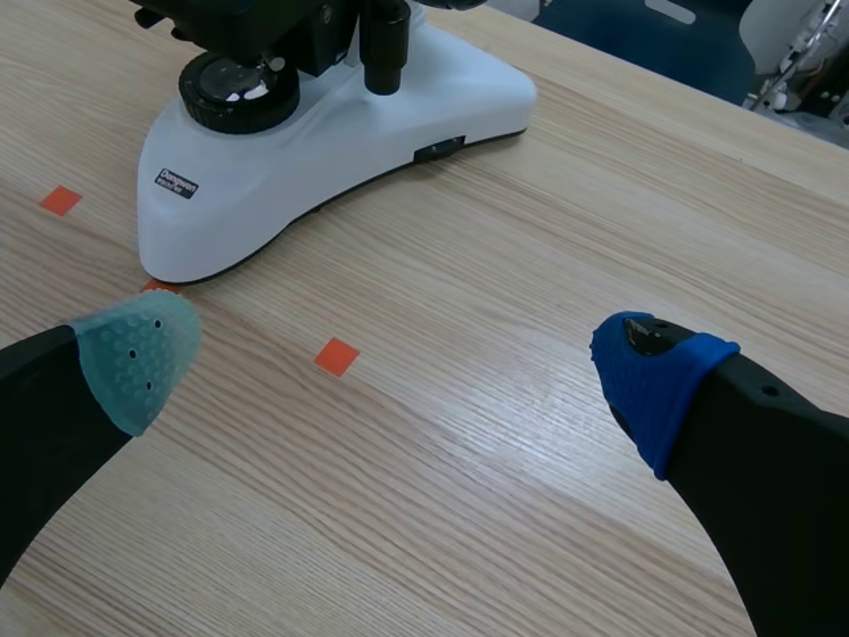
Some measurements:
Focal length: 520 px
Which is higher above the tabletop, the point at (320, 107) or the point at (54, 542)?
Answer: The point at (320, 107)
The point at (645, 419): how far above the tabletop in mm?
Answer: About 186 millimeters
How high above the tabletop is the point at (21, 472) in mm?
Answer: About 193 millimeters
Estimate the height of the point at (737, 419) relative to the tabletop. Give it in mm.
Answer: About 208 millimeters
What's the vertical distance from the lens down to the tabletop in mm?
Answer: About 278 millimeters
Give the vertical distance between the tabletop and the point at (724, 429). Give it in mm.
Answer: About 204 millimeters
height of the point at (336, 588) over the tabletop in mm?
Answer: About 0 millimeters
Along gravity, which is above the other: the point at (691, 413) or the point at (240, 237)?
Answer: The point at (691, 413)
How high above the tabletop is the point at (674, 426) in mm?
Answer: About 194 millimeters
